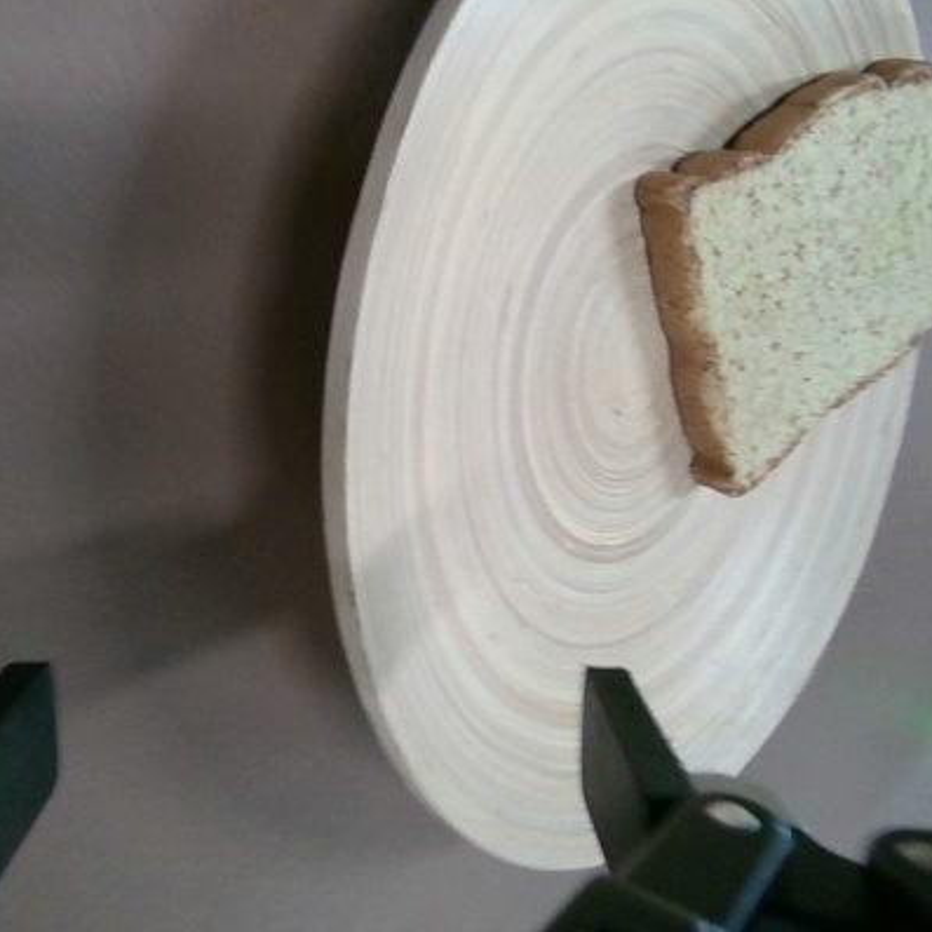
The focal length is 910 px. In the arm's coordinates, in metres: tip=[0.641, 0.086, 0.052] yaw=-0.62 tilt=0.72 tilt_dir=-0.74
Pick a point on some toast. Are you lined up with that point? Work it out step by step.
Toast: pixel (825, 264)
Going straight down, the gripper lands at: (178, 632)
Offset right in the picture ~ 0.224 m
Offset up in the picture ~ 0.073 m
Picture right, in the arm's axes = (cos(yaw), sin(yaw)) = (cos(-0.62), sin(-0.62)) = (0.814, -0.581)
Picture up, in the arm's axes = (-sin(yaw), cos(yaw)) = (0.581, 0.814)
Move = offset right * picture right + offset up * picture up = 0.224 * (0.814, -0.581) + 0.073 * (0.581, 0.814) = (0.225, -0.071) m
Goal = tip + move = (0.641, 0.086) + (0.225, -0.071) = (0.866, 0.015) m
Distance to move = sqrt(0.225**2 + (-0.071)**2) = 0.236 m
Lined up (within 0.02 m)? 0.236 >= 0.02, so no
